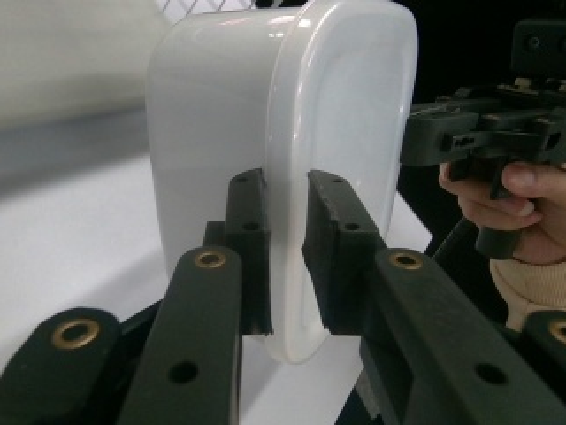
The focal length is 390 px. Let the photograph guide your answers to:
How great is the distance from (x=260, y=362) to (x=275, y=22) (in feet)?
0.717

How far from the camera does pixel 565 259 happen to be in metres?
0.279

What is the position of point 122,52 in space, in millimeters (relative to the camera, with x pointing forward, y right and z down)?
(303, -130, -130)

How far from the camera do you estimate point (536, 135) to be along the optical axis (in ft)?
0.637

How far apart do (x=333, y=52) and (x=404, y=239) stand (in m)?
0.412

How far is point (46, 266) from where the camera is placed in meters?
0.205

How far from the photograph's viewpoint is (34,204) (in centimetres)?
21.7

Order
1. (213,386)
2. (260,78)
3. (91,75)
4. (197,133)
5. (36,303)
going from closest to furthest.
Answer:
(213,386) < (260,78) < (197,133) < (36,303) < (91,75)

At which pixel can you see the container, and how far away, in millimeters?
[283,133], 115 millimeters

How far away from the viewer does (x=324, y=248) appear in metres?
0.091

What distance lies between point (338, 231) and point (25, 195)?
0.688 ft

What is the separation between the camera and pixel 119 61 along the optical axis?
296 millimetres

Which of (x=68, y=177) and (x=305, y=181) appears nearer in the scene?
(x=305, y=181)

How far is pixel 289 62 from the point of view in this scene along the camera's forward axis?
11.1cm

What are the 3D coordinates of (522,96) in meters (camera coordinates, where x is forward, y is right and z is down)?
(0.235, 0.142, -0.069)

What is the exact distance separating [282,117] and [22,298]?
0.171 metres

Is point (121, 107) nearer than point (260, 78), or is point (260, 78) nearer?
point (260, 78)

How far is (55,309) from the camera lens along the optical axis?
0.652 ft
